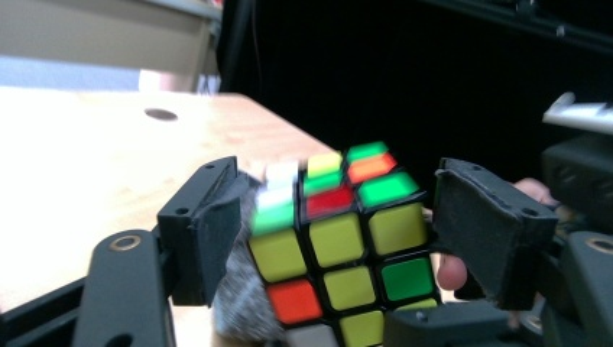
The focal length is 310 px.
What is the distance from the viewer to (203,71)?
189.1 cm

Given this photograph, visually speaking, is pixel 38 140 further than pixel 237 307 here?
Yes

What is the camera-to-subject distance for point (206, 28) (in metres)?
1.773

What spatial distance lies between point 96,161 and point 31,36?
1.334 meters

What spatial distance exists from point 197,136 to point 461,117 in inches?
36.61

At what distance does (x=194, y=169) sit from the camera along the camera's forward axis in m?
0.380

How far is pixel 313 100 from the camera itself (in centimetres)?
141.5

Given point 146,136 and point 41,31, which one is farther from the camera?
point 41,31

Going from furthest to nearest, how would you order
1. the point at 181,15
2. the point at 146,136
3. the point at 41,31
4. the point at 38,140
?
the point at 181,15
the point at 41,31
the point at 146,136
the point at 38,140

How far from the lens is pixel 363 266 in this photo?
0.121 meters

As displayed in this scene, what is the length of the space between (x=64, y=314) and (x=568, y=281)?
0.314ft

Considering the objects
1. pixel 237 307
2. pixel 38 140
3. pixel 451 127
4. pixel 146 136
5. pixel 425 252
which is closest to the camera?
pixel 425 252

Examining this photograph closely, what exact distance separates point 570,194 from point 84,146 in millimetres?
419

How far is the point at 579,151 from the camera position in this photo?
0.149 meters

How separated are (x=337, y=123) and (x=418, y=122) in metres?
0.344

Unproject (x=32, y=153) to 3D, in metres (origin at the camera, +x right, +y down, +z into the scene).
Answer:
(-0.266, -0.019, 0.302)

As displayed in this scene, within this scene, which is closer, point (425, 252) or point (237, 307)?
point (425, 252)

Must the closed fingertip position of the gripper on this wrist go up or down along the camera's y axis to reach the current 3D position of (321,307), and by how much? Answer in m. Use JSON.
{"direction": "down", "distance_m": 0.047}

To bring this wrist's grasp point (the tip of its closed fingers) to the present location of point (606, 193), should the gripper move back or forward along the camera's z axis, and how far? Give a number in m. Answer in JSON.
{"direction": "forward", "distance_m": 0.022}

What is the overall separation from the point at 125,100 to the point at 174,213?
0.490m

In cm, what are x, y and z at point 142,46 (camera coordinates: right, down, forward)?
(-82.2, -63.5, 156.6)

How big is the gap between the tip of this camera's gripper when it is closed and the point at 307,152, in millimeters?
439

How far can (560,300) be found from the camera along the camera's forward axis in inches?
2.30

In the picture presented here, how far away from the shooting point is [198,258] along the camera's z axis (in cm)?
7.5

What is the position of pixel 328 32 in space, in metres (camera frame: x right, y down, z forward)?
(0.097, -0.598, 1.328)

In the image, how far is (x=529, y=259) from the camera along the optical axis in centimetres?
6.5

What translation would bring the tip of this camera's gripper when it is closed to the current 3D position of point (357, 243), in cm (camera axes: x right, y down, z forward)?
(1.0, 1.9, 0.5)
